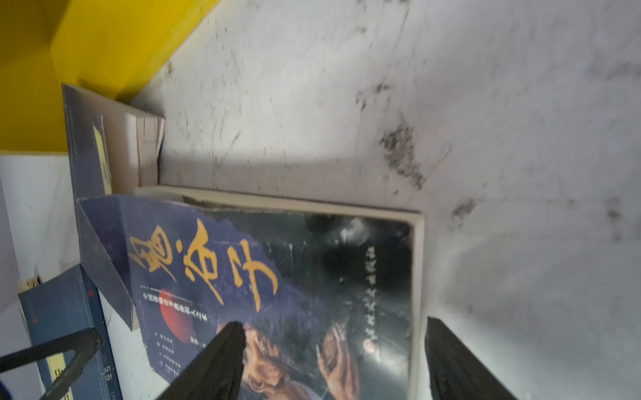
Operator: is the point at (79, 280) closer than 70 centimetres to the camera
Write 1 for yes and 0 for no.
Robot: 1
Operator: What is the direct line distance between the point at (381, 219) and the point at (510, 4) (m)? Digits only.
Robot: 0.08
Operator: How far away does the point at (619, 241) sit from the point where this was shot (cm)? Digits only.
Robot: 8
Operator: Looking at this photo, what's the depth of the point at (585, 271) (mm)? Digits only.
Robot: 81
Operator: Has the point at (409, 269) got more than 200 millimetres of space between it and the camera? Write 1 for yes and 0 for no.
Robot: 0
